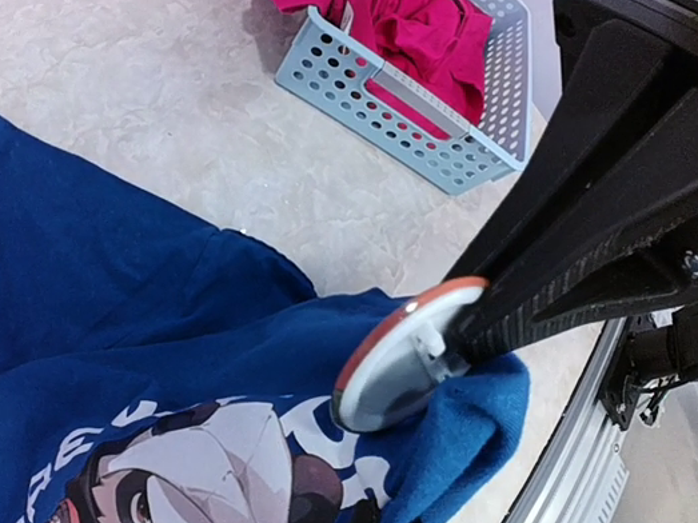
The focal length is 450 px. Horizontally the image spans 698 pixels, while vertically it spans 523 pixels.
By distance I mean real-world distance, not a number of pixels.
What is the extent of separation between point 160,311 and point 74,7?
0.807 ft

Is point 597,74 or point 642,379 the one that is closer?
point 597,74

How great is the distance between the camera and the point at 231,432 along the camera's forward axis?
117 millimetres

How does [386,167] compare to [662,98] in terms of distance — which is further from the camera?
[386,167]

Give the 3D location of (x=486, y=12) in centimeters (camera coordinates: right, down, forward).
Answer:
(16.2, -30.3, 49.4)

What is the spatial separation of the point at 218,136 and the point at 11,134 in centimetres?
14.3

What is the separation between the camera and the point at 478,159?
356mm

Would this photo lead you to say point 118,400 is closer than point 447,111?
Yes

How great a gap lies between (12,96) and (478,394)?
1.052ft

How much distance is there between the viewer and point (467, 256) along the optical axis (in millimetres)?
89

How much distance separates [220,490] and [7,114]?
273 mm

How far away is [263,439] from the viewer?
0.365 ft

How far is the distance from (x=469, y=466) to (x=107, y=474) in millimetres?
118

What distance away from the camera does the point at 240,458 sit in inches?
4.35

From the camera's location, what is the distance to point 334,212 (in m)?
0.34

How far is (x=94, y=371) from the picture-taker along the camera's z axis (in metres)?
0.20

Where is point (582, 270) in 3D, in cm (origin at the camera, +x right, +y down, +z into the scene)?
(4.3, 0.1, 7.8)

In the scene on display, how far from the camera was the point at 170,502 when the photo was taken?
0.11 metres

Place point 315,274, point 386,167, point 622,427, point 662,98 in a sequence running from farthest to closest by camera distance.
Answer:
point 622,427 → point 386,167 → point 315,274 → point 662,98

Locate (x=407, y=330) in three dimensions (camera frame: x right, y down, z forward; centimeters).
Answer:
(1.0, 1.2, 7.9)

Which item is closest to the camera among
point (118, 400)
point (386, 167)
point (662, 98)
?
point (662, 98)

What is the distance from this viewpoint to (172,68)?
30.7cm

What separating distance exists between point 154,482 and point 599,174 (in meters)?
0.14
